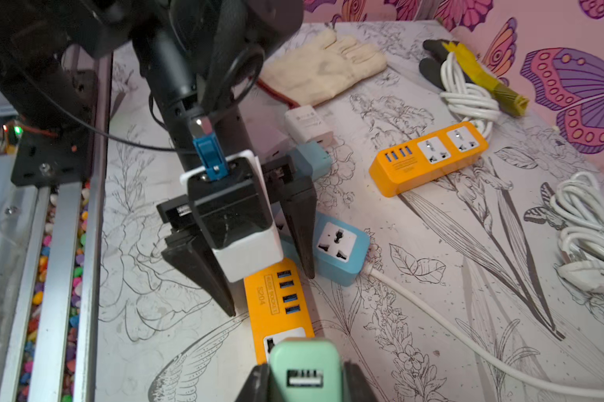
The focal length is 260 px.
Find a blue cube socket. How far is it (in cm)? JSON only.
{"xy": [339, 258], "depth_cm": 25.7}
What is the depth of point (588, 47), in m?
0.435
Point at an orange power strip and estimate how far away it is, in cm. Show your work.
Pixel: (433, 155)
Edges: (372, 179), (481, 136)
Size in the image = sqrt((481 - 372)^2 + (179 - 136)^2) = 117 px
Physical size ≈ 16.3 cm
Depth = focal length * physical size / size in the image = 260 * 16.3 / 117 = 36.2 cm
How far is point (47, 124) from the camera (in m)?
0.307
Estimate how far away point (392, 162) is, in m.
0.330
